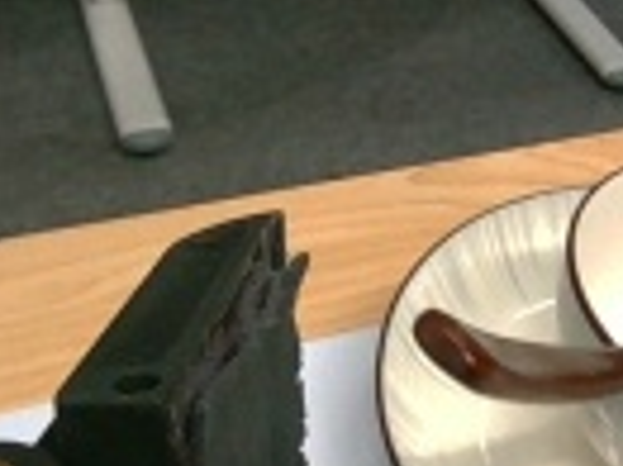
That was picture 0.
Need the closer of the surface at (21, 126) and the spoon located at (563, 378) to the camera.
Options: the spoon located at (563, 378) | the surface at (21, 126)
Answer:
the spoon located at (563, 378)
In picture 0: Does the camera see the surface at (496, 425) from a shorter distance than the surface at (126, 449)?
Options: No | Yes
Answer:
No
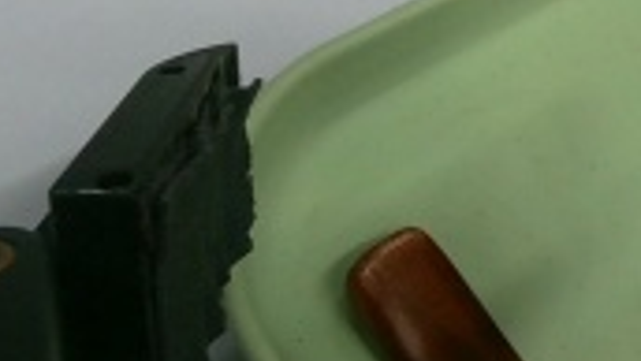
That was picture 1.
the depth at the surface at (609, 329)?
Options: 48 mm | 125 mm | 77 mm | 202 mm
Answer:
125 mm
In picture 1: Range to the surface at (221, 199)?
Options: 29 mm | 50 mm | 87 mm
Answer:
87 mm
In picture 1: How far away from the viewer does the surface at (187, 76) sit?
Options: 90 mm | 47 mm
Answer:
90 mm
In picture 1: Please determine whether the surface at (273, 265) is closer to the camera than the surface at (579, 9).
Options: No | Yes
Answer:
Yes
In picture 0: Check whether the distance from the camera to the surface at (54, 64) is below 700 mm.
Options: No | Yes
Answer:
No
